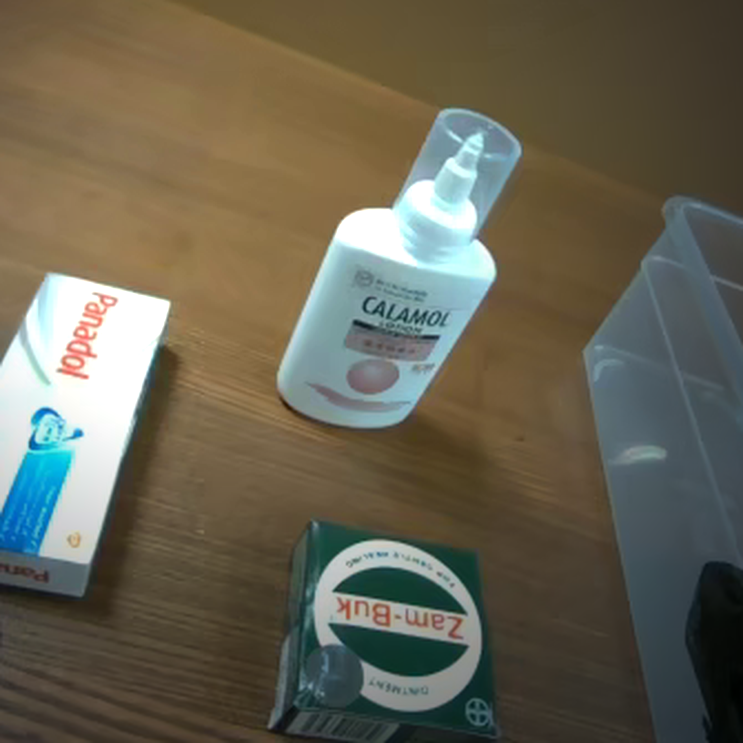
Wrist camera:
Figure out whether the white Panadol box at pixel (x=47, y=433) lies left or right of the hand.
left
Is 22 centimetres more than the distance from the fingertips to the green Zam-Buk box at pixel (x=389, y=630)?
yes
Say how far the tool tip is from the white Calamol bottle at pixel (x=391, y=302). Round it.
17 centimetres
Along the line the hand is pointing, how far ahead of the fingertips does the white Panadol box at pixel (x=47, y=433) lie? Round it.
13 centimetres
